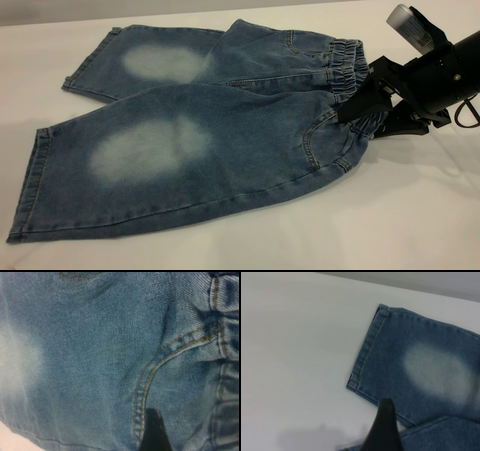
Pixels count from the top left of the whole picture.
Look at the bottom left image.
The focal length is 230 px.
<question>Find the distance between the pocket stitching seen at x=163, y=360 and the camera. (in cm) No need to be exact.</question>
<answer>approximately 16 centimeters</answer>
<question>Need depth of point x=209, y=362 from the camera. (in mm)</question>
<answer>approximately 140 millimeters</answer>
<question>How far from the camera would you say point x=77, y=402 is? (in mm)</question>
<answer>approximately 227 millimeters</answer>
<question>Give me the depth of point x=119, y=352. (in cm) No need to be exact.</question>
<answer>approximately 18 centimeters</answer>
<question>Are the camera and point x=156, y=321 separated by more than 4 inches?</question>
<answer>yep</answer>
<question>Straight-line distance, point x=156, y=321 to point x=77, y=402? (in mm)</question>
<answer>approximately 119 millimeters</answer>
